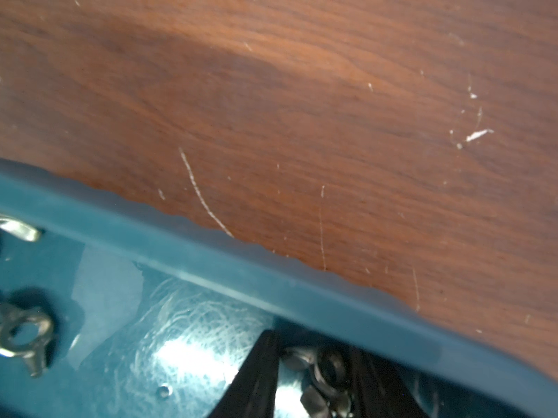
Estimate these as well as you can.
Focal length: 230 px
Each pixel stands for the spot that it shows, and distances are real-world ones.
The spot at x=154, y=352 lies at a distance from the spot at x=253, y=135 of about ten centimetres.
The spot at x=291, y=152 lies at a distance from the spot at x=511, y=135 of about nine centimetres.
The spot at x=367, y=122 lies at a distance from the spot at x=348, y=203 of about three centimetres.
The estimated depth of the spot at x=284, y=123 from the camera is ten centimetres.
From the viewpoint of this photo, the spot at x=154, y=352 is eleven centimetres away.
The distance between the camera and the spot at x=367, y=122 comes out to ten centimetres.
